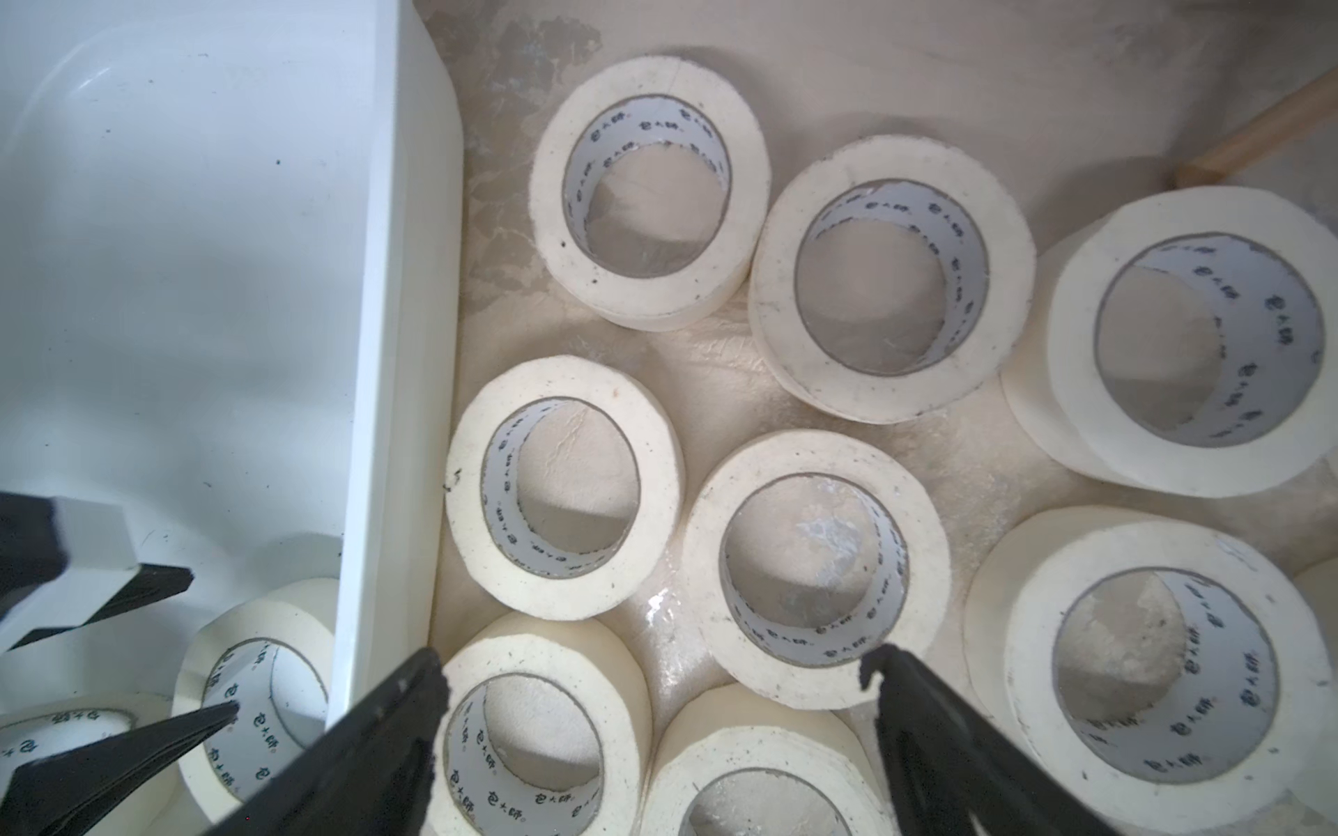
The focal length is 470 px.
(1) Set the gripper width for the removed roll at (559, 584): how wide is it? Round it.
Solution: 12 centimeters
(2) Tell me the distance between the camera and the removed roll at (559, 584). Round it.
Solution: 22 centimeters
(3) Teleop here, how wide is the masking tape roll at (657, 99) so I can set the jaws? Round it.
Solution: 11 centimeters
